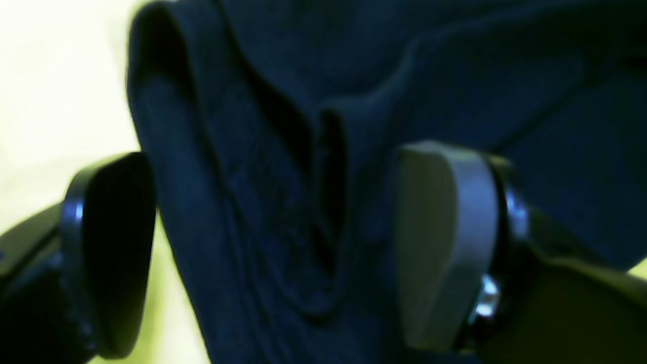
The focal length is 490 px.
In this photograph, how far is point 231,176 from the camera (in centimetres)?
15.0

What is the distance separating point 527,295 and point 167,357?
3.82 inches

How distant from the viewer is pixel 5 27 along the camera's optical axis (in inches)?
4.88

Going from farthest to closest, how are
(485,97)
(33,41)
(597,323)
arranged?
(485,97) → (33,41) → (597,323)

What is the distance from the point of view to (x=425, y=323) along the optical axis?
3.60 inches

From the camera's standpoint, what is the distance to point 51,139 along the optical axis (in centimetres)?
12.5

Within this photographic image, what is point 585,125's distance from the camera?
0.888 feet

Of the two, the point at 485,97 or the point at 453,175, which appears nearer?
the point at 453,175

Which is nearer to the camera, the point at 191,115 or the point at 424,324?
the point at 424,324

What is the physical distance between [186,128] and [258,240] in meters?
0.041

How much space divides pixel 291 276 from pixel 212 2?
0.297ft

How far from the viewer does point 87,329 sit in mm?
83

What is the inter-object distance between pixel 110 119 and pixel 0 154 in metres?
0.029

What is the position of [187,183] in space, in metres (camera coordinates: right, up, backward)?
(-0.041, -0.001, -0.145)

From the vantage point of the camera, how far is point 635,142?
0.300 meters

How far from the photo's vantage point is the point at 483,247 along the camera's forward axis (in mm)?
83

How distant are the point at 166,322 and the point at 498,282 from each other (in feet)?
0.300

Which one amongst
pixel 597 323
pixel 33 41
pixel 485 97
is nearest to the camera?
pixel 597 323

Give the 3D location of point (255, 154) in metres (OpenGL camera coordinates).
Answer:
(-0.021, 0.008, -0.148)

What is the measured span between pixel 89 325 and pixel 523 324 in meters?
0.075

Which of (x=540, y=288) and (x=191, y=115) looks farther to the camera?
(x=191, y=115)

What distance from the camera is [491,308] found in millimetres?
87

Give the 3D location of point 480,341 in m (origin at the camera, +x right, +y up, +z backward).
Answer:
(0.029, -0.030, -0.091)
